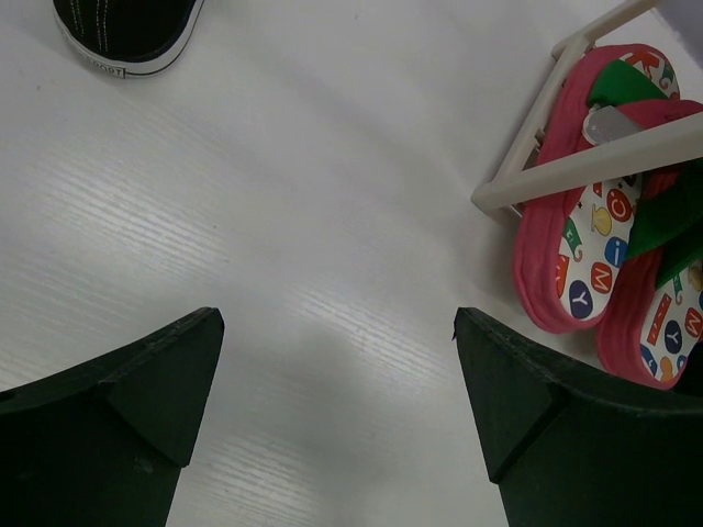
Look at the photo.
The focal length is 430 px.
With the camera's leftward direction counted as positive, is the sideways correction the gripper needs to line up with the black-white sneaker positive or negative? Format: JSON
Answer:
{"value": "positive"}
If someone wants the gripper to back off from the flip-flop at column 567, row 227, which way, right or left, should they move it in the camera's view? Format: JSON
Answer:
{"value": "left"}
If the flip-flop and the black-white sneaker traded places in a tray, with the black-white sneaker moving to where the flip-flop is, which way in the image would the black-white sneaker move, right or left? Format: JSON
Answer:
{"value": "right"}
